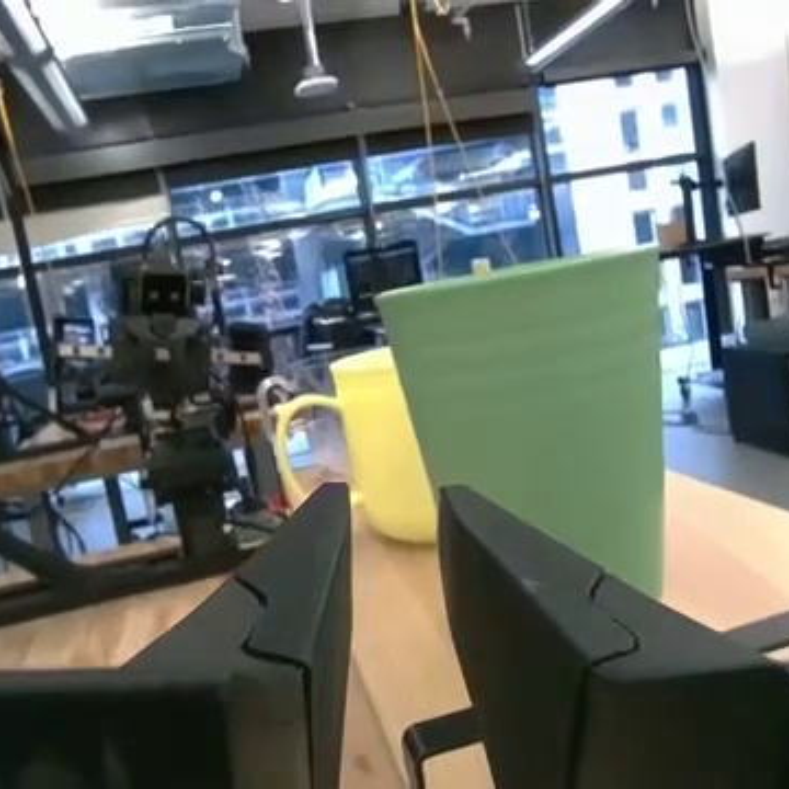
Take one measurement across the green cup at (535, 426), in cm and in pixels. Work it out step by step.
True size: about 7.1 cm
Opposite edges: (415, 431), (663, 422)
Size in the image = sqrt((663 - 415)^2 + (431 - 422)^2) = 248 px
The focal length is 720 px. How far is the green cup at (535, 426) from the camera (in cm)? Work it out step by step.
Distance = focal length * true size / size in the image = 720 * 7.1 / 248 = 20.6 cm
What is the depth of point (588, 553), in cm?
20.2
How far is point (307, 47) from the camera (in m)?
4.311
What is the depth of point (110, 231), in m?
4.465
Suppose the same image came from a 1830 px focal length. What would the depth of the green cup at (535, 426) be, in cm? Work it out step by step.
Distance = focal length * true size / size in the image = 1830 * 7.1 / 248 = 52.4 cm
